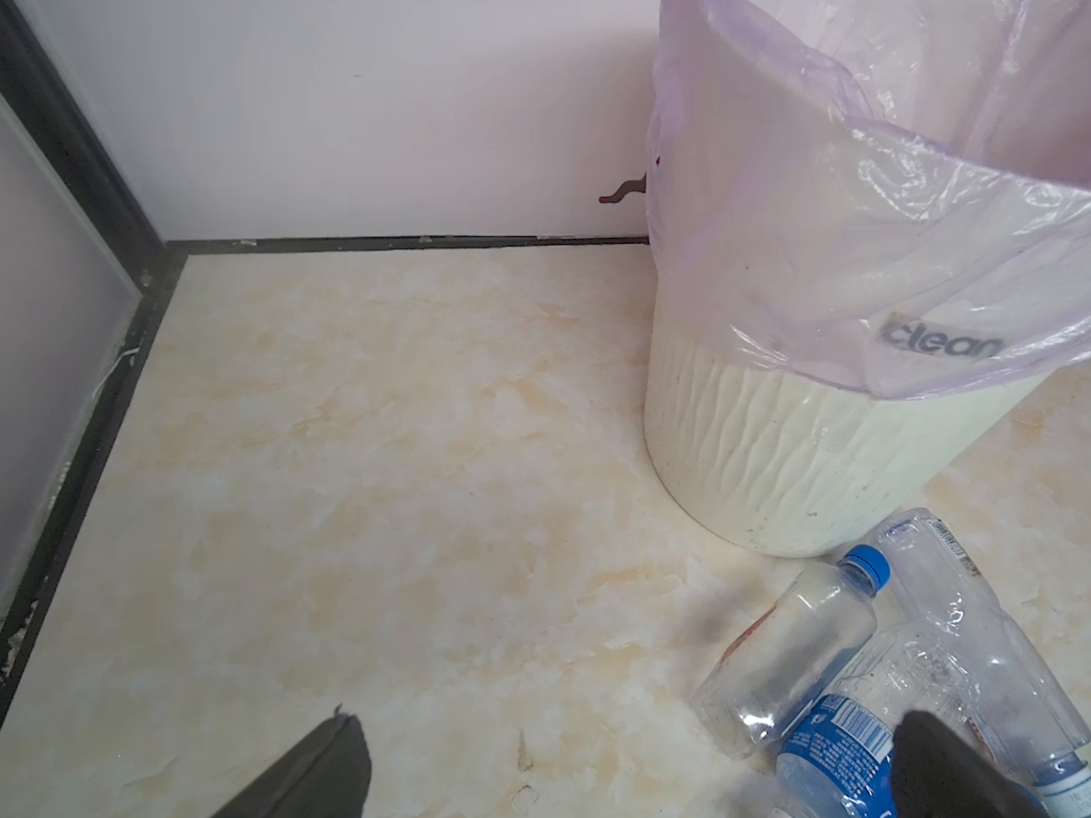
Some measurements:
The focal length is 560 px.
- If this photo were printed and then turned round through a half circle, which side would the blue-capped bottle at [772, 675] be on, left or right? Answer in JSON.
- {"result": "left"}
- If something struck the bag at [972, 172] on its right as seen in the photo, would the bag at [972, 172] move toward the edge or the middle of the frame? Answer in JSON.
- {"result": "the middle"}
